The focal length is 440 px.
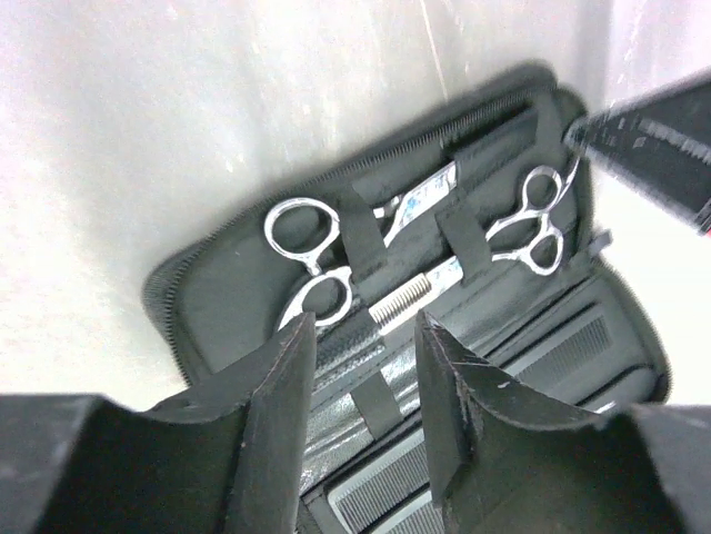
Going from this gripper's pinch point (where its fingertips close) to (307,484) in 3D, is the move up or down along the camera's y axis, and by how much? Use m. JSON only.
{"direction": "down", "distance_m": 0.083}

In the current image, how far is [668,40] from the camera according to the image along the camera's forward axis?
0.255 m

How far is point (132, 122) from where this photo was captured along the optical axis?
0.153m

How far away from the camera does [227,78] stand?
0.163 metres

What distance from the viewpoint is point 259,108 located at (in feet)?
0.557

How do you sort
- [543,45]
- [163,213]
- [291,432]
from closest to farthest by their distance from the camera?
[291,432] < [163,213] < [543,45]

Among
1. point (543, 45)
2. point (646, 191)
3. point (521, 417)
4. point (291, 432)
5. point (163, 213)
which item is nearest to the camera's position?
point (521, 417)

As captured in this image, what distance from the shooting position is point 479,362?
0.099 meters

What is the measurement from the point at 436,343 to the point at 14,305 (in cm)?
14.5

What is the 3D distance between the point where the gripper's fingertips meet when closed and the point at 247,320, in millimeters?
60

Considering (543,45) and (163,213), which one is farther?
(543,45)

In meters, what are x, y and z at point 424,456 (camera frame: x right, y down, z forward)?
(0.032, 0.096, 0.220)

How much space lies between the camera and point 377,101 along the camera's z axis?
18.9 cm

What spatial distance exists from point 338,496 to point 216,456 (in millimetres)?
177

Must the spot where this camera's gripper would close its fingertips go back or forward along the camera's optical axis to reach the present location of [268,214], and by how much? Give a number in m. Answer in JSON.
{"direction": "forward", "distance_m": 0.029}

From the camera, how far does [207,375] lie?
0.182 metres

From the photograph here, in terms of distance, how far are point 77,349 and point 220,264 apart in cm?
6.0

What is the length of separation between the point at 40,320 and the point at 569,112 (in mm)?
261

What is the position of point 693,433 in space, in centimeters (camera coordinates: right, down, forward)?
(2.5, 1.2, 3.2)

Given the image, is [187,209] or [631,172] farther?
[631,172]

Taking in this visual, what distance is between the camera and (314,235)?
186 millimetres

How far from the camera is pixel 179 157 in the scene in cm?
16.2

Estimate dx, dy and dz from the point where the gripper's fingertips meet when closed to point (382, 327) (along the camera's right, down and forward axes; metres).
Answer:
(0.009, 0.010, 0.061)

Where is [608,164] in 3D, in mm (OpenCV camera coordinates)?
(120, -50, 208)

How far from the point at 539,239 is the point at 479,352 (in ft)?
0.223

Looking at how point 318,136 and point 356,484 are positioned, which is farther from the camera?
point 356,484

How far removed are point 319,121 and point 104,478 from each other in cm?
16.4
